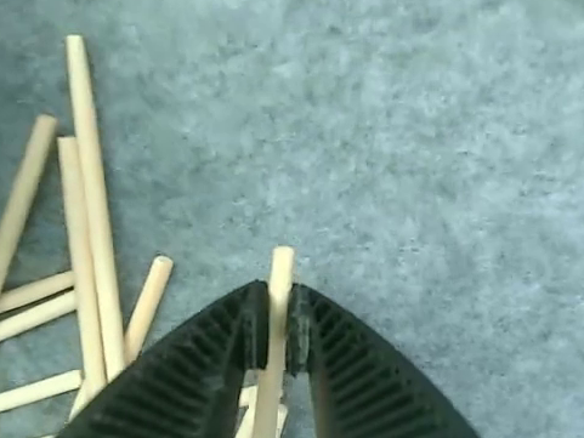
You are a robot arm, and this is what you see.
- the spot at (105, 135) depth: 149 mm
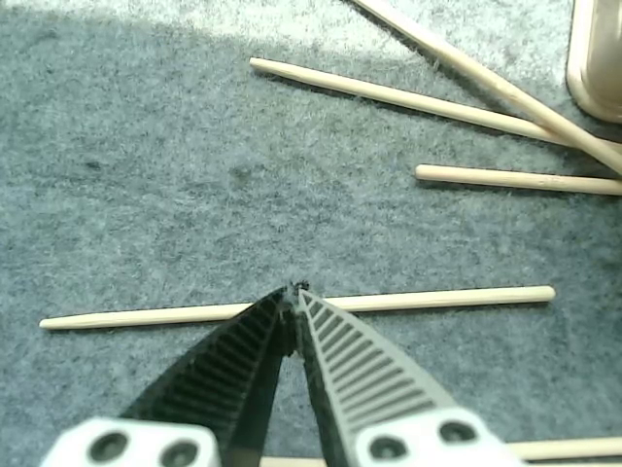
- the spot at (121, 171) depth: 181 mm
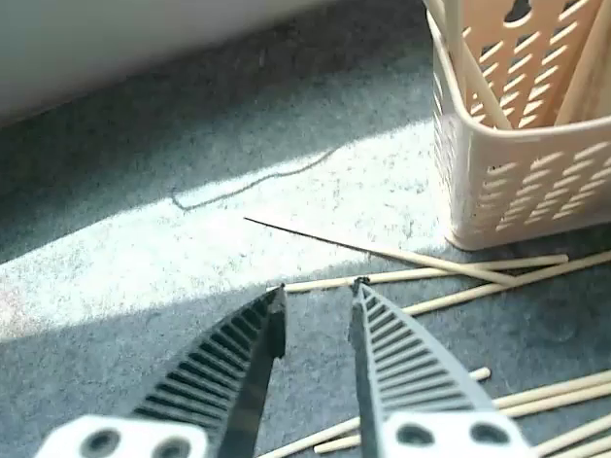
- the spot at (445, 368) depth: 92 mm
